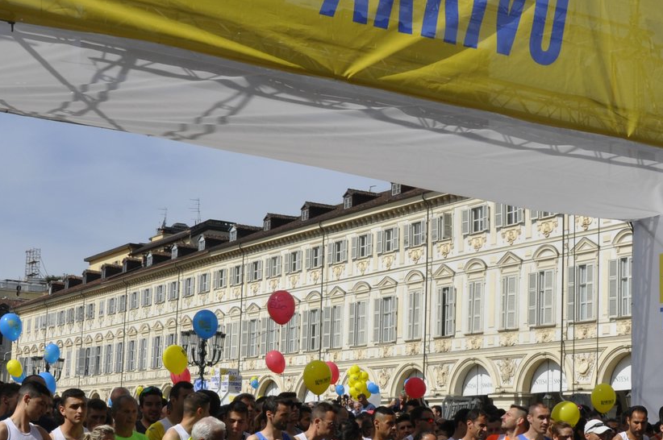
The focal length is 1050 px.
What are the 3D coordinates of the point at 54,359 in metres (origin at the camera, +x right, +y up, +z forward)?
(-7.90, -4.00, 29.78)

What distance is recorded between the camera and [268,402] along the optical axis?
8.35 m

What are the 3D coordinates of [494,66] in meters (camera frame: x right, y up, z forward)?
(1.63, 1.53, 10.61)

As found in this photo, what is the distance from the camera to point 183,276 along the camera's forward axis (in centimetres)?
6830

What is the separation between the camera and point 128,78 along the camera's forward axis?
9.31 metres

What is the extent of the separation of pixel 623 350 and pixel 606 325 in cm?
144

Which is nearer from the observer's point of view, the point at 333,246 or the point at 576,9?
the point at 576,9

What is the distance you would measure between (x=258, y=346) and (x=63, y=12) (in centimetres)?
5171

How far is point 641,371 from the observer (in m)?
14.1

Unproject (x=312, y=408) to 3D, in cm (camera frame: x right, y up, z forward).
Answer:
(-17, -167, 918)

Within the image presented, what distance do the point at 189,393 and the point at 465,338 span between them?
122 feet

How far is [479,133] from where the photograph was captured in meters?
11.0

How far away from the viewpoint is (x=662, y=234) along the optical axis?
14045 millimetres

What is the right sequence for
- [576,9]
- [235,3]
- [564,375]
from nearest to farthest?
1. [235,3]
2. [576,9]
3. [564,375]

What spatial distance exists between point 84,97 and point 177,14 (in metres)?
1.25

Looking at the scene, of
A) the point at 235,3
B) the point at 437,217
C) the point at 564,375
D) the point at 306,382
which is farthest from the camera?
the point at 437,217

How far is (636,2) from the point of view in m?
11.7

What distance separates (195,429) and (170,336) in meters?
62.6

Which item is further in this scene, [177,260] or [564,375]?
[177,260]

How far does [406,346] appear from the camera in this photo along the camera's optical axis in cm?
4846

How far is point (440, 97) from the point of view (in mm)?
10315

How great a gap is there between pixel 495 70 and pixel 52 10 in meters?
4.41
